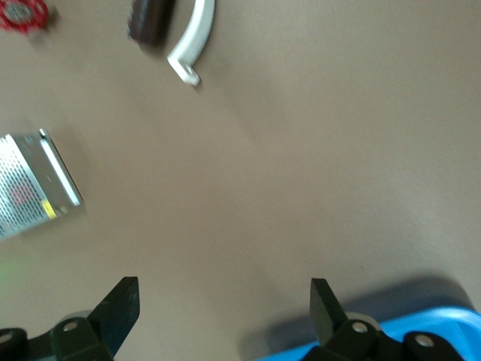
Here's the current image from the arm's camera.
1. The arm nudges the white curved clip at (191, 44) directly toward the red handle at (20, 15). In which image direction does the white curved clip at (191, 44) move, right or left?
left
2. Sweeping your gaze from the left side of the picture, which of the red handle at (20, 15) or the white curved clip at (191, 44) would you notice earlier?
the red handle
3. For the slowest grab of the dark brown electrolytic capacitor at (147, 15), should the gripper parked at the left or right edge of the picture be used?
right
